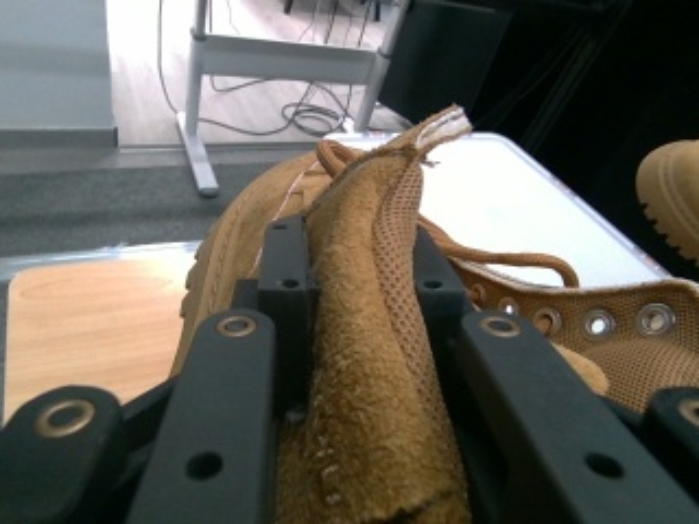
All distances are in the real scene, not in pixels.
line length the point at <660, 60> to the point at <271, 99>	1485 millimeters
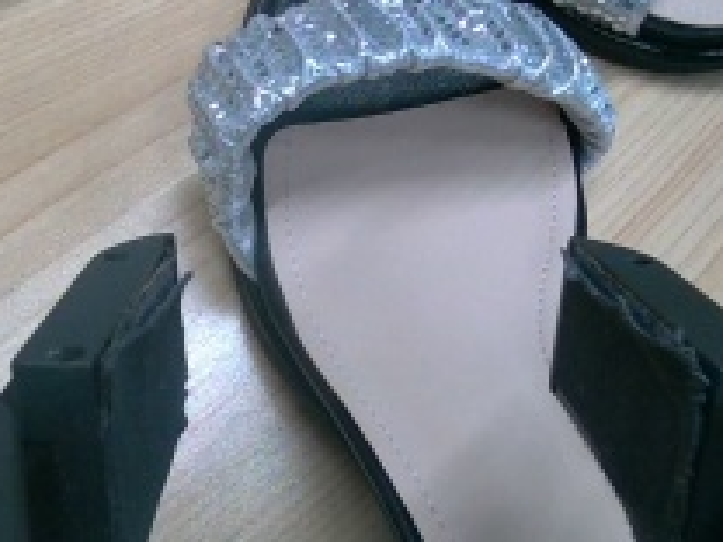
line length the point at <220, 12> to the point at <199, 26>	8 millimeters
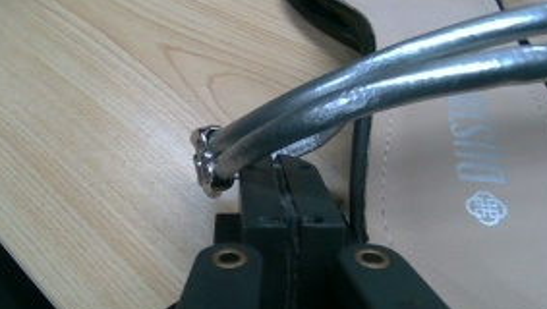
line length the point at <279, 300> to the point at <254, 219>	16 millimeters
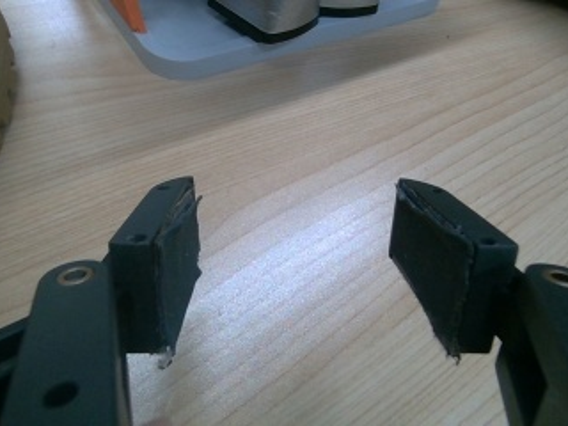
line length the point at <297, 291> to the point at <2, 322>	104 millimeters
